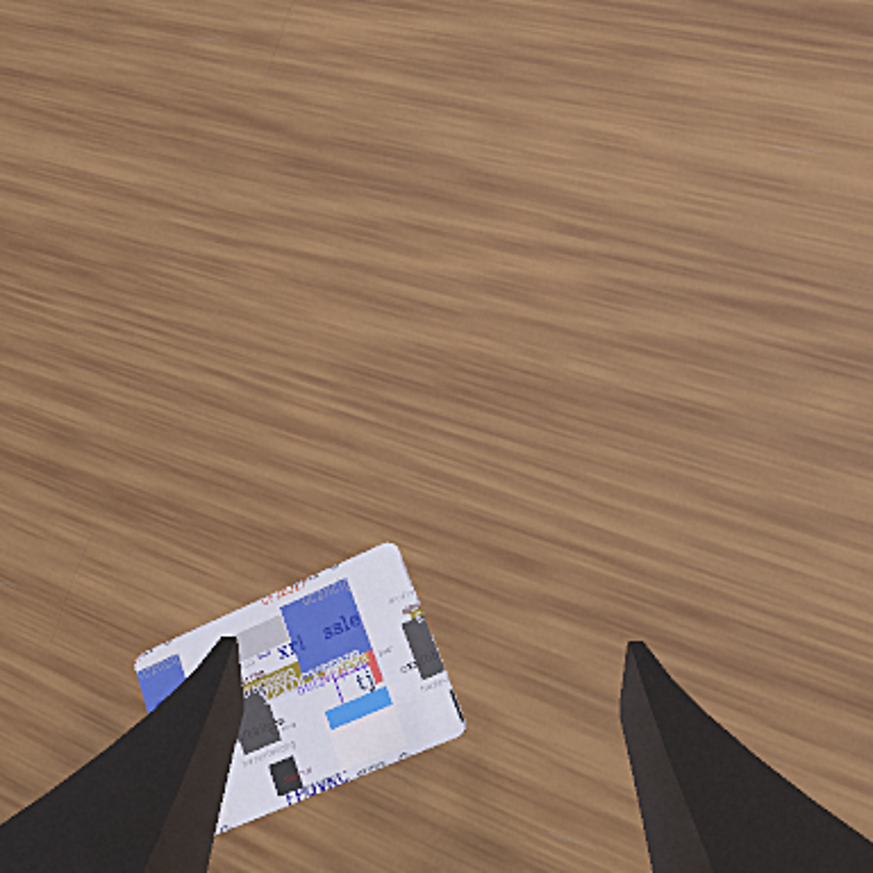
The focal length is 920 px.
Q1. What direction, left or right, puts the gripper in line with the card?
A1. Left.

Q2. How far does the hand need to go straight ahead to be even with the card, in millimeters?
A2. Close to 74 mm.

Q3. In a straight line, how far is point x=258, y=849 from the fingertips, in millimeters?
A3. 128 mm away.

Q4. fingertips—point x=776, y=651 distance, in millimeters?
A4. Around 109 mm to point x=776, y=651.

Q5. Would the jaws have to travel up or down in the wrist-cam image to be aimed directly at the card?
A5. Needs to go down.

